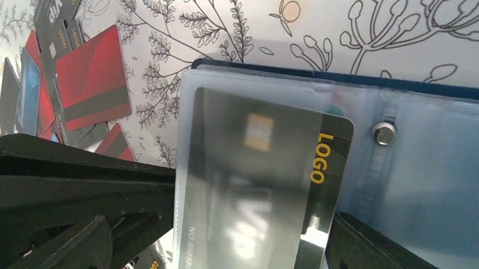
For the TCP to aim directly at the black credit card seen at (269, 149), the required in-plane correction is 1.5 cm to the right and 2.4 cm up.
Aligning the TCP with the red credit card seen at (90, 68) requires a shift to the left.
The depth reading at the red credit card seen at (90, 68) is 19.9 cm.
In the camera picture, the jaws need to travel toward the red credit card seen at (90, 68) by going up.
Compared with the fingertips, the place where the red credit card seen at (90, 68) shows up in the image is higher.
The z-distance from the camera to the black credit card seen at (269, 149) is 9.4 cm.
